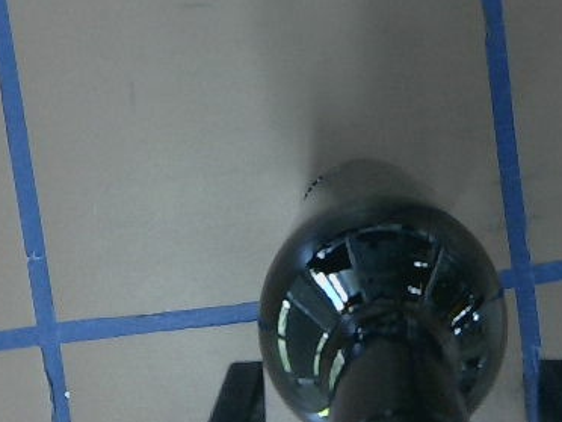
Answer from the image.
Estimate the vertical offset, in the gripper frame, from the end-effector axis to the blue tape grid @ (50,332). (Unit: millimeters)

down by 58

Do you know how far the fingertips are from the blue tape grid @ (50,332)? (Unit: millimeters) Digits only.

255

